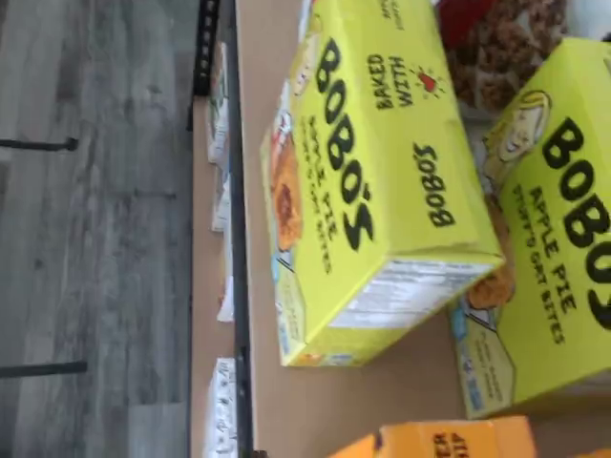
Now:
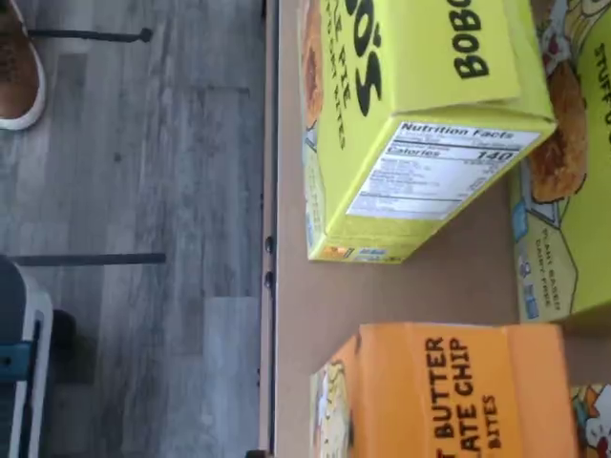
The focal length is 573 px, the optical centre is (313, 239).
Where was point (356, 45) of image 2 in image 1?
[343, 194]
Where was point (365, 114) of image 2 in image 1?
[355, 249]
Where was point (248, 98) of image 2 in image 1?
[175, 203]
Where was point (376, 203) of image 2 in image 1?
[355, 317]
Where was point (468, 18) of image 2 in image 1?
[435, 181]
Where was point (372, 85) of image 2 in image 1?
[363, 228]
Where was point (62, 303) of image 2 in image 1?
out of view
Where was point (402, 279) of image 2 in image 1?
[365, 380]
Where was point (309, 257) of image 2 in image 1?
[284, 363]
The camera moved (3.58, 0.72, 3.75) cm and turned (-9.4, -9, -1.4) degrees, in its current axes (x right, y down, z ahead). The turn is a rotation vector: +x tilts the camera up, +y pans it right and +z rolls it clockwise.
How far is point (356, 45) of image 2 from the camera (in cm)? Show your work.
Match in image 1: (343, 194)
Lens distortion: small
Without the rotation = (343, 194) rotated by (9.4, 9, 1.4) degrees = (439, 97)
Parallax in x = 439 - 356 = 83 px
Pixels from centre = 439 - 313 = 126 px
Depth = (focal length * move right - pixels from centre * move ahead) / parallax = (573 * 3.58 - 126 * 3.75) / 83 = (2051.34 - 472.5) / 83 = 1578.84 / 83 = 19.0 cm
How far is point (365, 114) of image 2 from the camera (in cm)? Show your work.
Match in image 1: (355, 249)
Lens distortion: small
Without the rotation = (355, 249) rotated by (9.4, 9, 1.4) degrees = (449, 155)
Parallax in x = 449 - 365 = 84 px
Pixels from centre = 449 - 313 = 136 px
Depth = (focal length * move right - pixels from centre * move ahead) / parallax = (573 * 3.58 - 136 * 3.75) / 84 = (2051.34 - 510) / 84 = 1541.34 / 84 = 18.3 cm
